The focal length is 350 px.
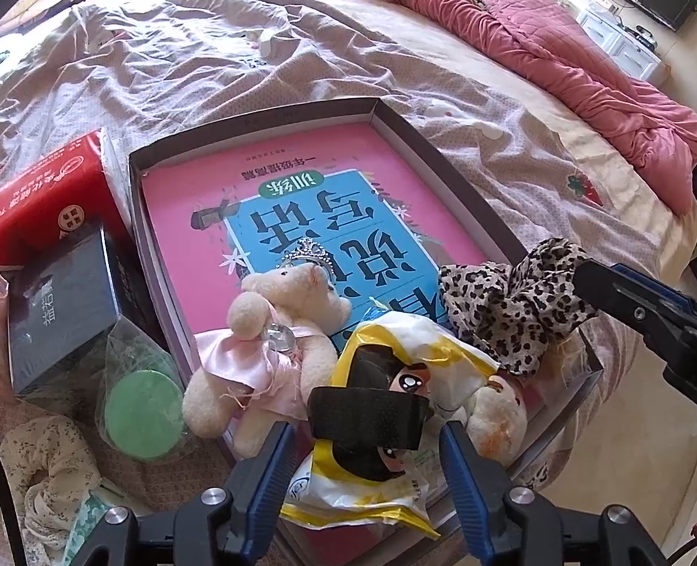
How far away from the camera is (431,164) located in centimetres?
27.3

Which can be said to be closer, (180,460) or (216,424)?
(216,424)

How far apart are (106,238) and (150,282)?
0.114 feet

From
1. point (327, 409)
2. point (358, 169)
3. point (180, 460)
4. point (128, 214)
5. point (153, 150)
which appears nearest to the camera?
point (327, 409)

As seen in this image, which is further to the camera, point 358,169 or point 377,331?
point 358,169

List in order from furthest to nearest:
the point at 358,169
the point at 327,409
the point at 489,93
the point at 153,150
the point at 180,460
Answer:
the point at 489,93 → the point at 358,169 → the point at 153,150 → the point at 180,460 → the point at 327,409

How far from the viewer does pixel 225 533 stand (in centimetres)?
6.0

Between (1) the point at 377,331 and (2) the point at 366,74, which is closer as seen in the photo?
(1) the point at 377,331

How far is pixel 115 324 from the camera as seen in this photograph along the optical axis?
11.9 centimetres

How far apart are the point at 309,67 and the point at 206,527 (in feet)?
1.35

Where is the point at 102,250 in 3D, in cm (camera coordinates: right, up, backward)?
(-11.9, 2.1, -13.6)

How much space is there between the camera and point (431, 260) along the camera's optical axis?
23.8 centimetres

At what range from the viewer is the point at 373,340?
0.12 meters

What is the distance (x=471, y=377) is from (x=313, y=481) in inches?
2.68

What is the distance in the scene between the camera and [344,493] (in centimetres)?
10.2

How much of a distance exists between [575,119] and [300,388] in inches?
28.66

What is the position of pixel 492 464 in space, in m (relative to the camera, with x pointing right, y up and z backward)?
(0.039, -0.049, -0.079)

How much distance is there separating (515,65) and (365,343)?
2.506 ft

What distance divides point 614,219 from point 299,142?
0.36 m

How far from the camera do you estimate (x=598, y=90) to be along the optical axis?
1.670 feet

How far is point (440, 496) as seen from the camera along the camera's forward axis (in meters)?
0.14

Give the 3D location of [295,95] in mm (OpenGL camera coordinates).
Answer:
(-57, 199, -322)

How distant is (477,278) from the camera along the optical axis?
18.6 centimetres
